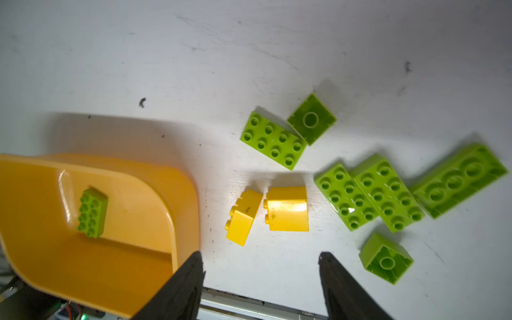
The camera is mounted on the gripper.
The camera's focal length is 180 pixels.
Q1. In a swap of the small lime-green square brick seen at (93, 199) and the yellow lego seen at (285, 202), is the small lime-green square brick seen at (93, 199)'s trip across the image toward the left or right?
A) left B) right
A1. B

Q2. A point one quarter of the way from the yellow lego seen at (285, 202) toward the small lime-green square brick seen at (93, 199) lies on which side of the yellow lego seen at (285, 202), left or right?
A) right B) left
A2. B

